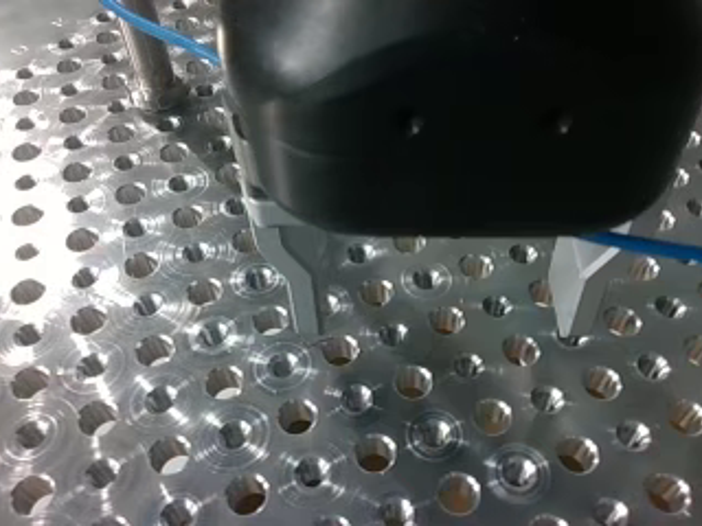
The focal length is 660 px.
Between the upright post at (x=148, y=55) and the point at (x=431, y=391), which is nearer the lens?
The point at (x=431, y=391)
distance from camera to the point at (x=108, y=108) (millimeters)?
About 227 mm
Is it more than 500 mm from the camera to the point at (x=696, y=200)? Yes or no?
No
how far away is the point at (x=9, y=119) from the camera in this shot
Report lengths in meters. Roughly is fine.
About 0.23 m
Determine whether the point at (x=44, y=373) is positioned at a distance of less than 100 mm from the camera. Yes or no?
No
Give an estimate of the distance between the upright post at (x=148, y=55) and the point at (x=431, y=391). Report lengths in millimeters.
About 135 mm
